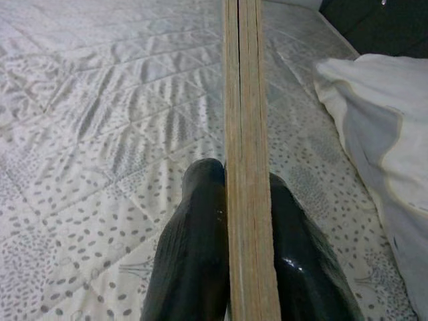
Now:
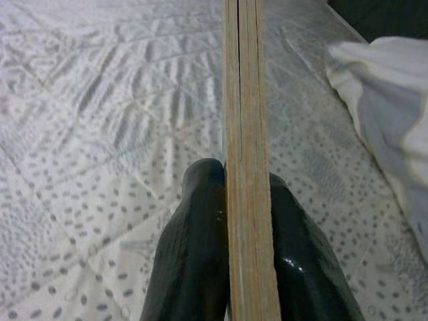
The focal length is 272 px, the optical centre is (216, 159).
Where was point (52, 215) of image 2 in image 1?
[57, 241]
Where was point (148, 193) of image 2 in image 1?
[145, 216]
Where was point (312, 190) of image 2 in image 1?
hidden
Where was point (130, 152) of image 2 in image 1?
[127, 176]
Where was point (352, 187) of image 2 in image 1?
[336, 203]
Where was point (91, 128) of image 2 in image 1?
[91, 154]
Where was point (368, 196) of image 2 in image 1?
[350, 211]
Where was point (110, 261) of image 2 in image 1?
[111, 283]
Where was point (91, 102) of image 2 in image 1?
[91, 127]
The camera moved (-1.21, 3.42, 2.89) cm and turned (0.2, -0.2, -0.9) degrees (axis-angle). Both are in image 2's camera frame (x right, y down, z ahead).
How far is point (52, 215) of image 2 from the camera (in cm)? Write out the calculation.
Same point in image 1: (57, 241)
Lens distortion: small
With the camera's turn undone = (57, 241) rotated by (-0.2, 0.2, 0.9) degrees = (57, 239)
Parallax in y = 239 - 215 = 24 px
Pixels from centre = 239 - 159 = 80 px
Depth = (focal length · move down - pixels from centre · move ahead) / parallax = (272 · 3.42 - 80 · 2.89) / 24 = (930.24 - 231.2) / 24 = 699.04 / 24 = 29.1 cm
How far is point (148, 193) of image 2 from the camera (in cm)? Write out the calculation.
Same point in image 1: (145, 216)
Lens distortion: small
With the camera's turn undone = (145, 216) rotated by (-0.2, 0.2, 0.9) degrees = (145, 216)
Parallax in y = 216 - 193 = 23 px
Pixels from centre = 216 - 159 = 57 px
Depth = (focal length · move down - pixels from centre · move ahead) / parallax = (272 · 3.42 - 57 · 2.89) / 23 = (930.24 - 164.73) / 23 = 765.51 / 23 = 33.3 cm
